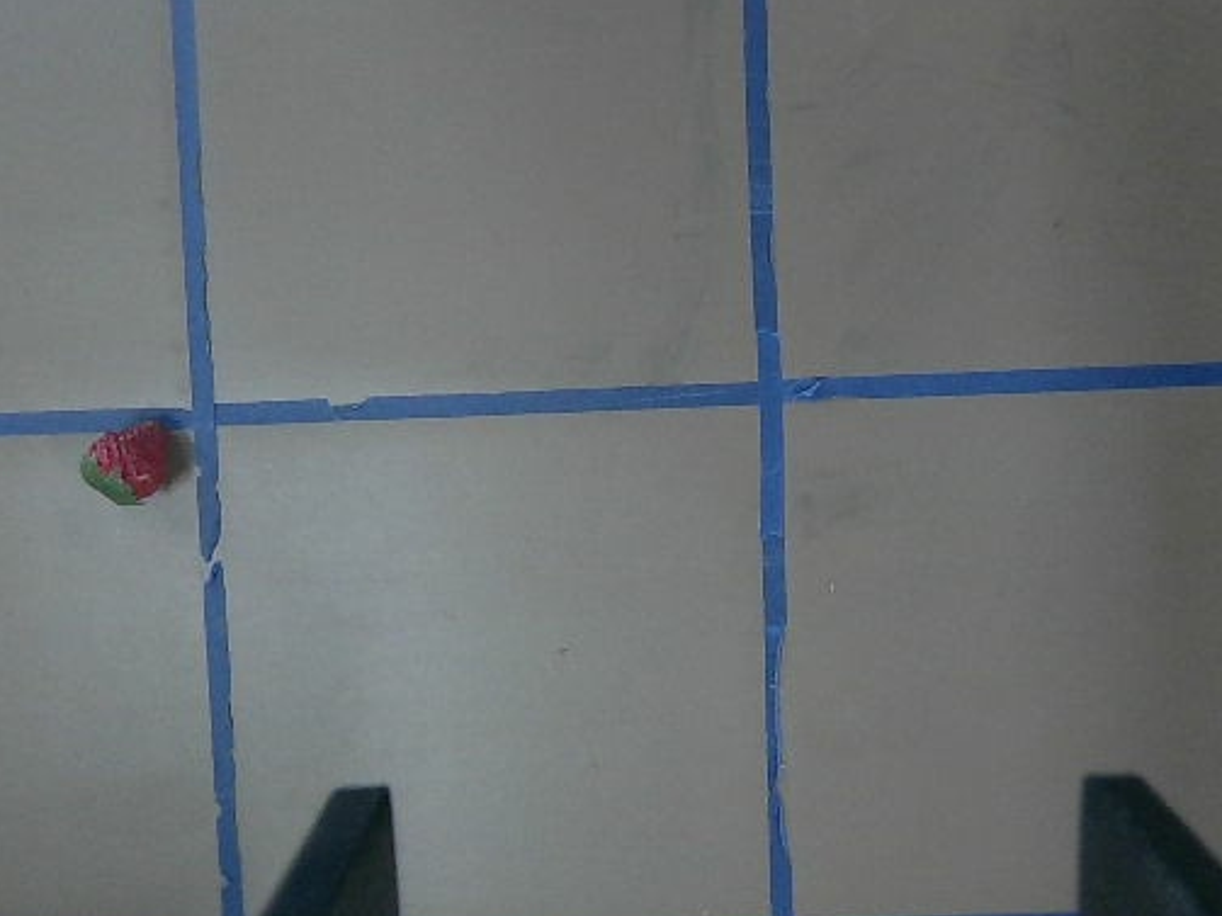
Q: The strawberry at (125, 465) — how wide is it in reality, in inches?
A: 1.4 inches
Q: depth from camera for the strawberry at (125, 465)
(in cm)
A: 45.8 centimeters
